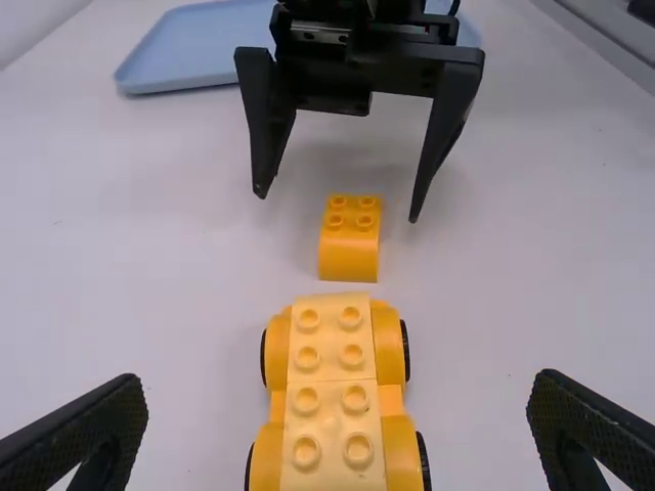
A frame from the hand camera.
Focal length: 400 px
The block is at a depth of 211 mm.
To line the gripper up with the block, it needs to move 6 mm to the right.
